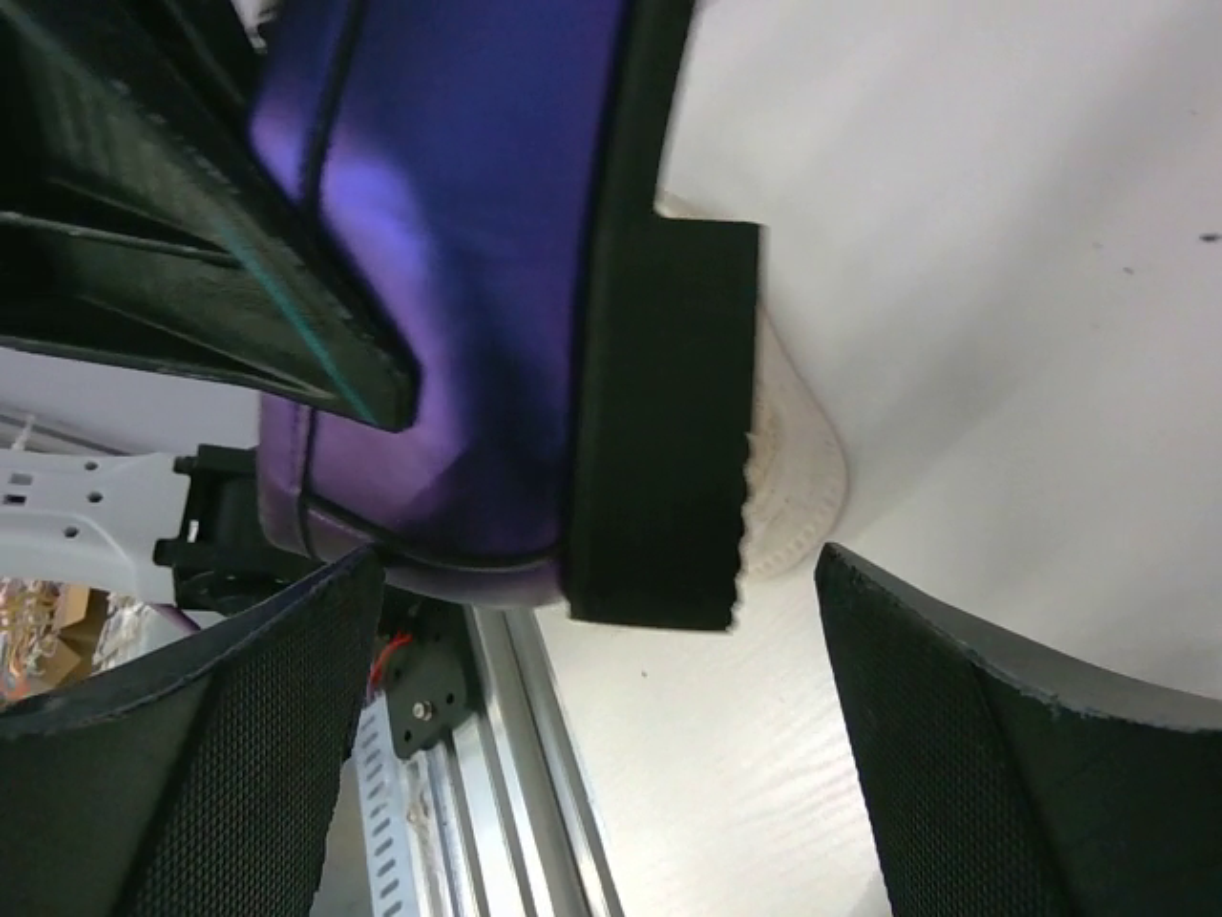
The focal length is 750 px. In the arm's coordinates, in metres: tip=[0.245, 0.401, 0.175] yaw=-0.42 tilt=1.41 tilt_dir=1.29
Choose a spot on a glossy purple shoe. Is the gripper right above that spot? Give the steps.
Glossy purple shoe: pixel (468, 144)
Spot straight below the gripper: (598, 564)
Gap right in the picture ≈ 0.027 m (measured in the arm's xy plane; from this camera angle, the point appears left of the landing spot)
Gap up in the picture ≈ 0.044 m
Picture right, in the arm's axes = (cos(yaw), sin(yaw)) = (cos(-0.42), sin(-0.42)) = (0.913, -0.408)
Picture up, in the arm's axes = (-sin(yaw), cos(yaw)) = (0.408, 0.913)
Move = gap right · picture right + gap up · picture up = 0.027 · (0.913, -0.408) + 0.044 · (0.408, 0.913) = (0.043, 0.029) m
New position = tip + move = (0.245, 0.401) + (0.043, 0.029) = (0.288, 0.430) m
Length of the move = √(0.043² + 0.029²) = 0.052 m
Lined up (within 0.02 m)? 0.052 ≥ 0.02, so no
